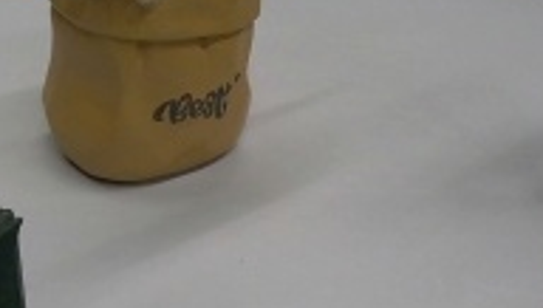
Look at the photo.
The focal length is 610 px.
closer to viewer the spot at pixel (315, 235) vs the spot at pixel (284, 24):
the spot at pixel (315, 235)
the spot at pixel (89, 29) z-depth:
20.8 cm
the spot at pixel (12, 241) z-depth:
8.6 cm
